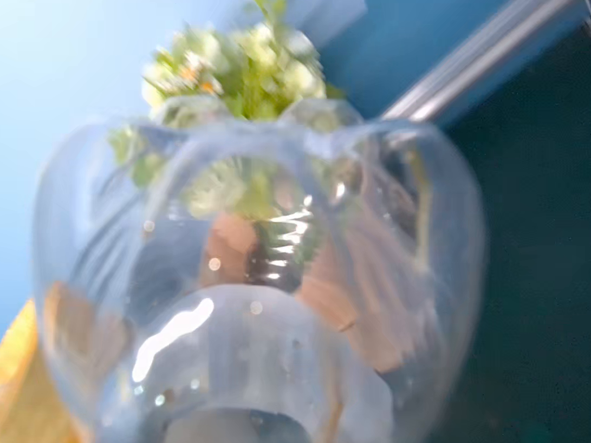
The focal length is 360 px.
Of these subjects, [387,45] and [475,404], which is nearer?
[475,404]

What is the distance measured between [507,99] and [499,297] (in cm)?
22.4

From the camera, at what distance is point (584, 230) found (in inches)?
13.87

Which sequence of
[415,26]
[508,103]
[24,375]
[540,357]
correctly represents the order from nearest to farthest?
[24,375] → [540,357] → [415,26] → [508,103]

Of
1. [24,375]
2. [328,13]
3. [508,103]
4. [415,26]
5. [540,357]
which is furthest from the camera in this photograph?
[508,103]

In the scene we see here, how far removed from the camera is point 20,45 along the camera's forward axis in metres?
0.349

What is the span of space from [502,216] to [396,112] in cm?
15.0

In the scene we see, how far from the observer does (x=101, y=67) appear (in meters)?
0.383

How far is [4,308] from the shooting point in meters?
0.579

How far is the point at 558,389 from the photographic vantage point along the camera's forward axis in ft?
1.014

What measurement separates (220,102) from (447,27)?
11.32 inches

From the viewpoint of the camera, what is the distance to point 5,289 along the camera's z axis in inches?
21.66

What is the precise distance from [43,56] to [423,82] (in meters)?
0.420

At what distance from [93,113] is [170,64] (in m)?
0.187

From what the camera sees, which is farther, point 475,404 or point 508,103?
point 508,103

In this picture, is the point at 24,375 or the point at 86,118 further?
the point at 86,118

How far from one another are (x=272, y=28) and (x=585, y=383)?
331 mm

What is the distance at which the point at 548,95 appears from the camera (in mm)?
437

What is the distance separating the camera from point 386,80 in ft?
1.498

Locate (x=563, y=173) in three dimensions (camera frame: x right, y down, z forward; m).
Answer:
(0.237, -0.040, 0.388)

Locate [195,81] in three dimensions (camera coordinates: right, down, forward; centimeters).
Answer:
(-7.7, -9.9, 26.8)

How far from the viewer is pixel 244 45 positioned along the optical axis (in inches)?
10.97

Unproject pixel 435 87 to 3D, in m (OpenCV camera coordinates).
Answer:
(0.144, -0.134, 0.432)
